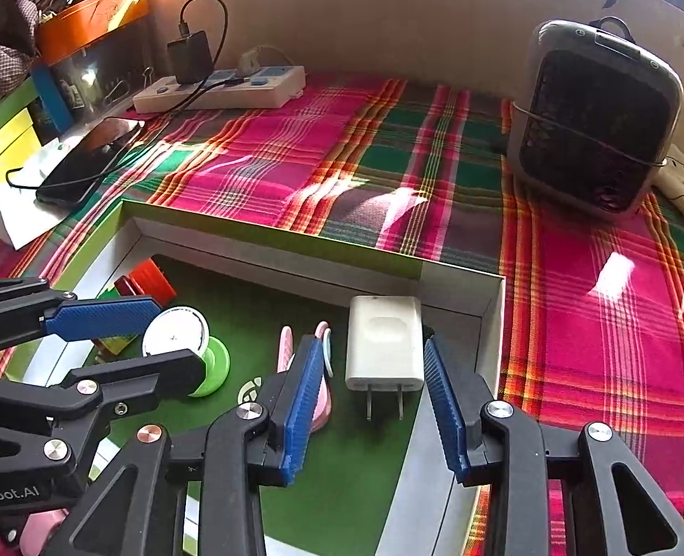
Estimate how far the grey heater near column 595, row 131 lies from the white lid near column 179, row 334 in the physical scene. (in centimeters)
26.2 cm
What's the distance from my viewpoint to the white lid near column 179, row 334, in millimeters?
137 mm
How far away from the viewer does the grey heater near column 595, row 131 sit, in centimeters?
16.0 cm
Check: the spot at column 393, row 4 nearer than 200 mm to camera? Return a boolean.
False
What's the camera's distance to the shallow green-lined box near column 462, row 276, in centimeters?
14.5 cm
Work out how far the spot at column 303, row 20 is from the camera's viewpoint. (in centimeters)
35.7 cm
